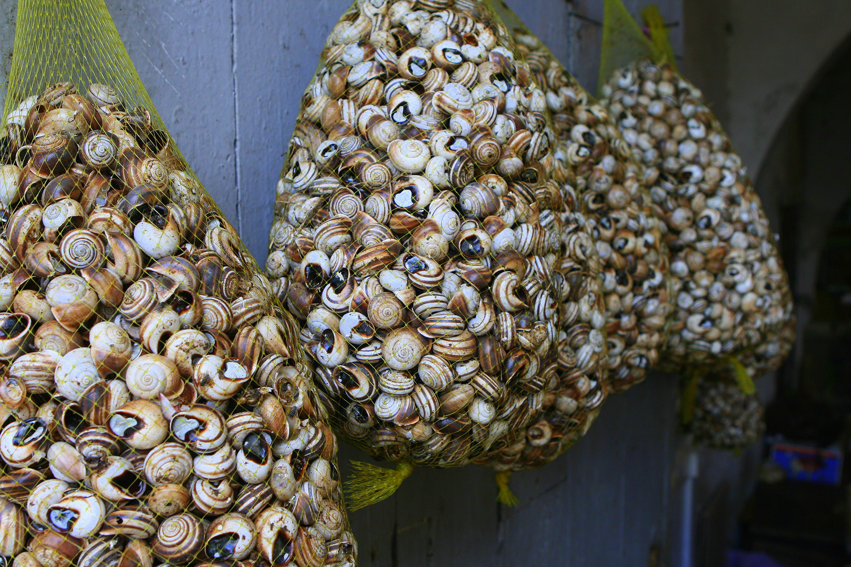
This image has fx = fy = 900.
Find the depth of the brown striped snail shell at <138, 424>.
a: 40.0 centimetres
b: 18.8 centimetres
a
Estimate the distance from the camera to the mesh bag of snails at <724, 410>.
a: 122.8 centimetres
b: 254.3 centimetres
a
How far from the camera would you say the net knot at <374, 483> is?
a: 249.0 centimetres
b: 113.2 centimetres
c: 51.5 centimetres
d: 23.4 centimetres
c
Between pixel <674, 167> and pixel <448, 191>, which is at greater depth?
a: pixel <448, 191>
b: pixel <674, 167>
b
